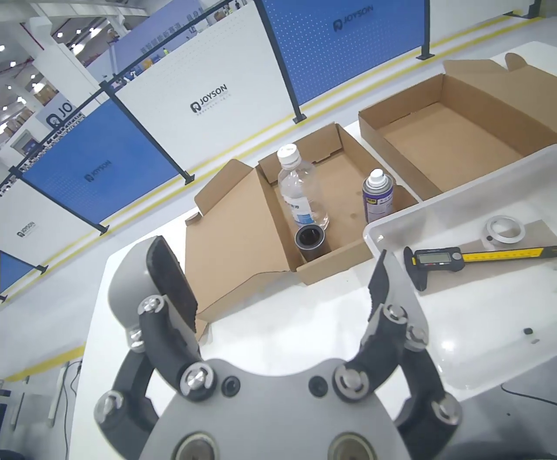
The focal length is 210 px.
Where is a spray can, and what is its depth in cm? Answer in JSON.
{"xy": [377, 187], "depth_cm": 30.3}
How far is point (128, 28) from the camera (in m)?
1.79
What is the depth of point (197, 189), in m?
2.38
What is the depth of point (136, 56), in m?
1.82
